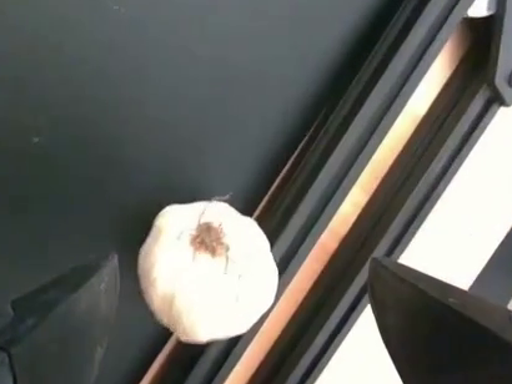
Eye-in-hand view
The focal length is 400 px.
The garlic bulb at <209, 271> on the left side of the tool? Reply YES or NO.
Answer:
YES.
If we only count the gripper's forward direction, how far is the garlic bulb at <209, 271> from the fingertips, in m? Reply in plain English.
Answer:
The gripper's remaining advance to be level with the garlic bulb at <209, 271> is 0.013 m.
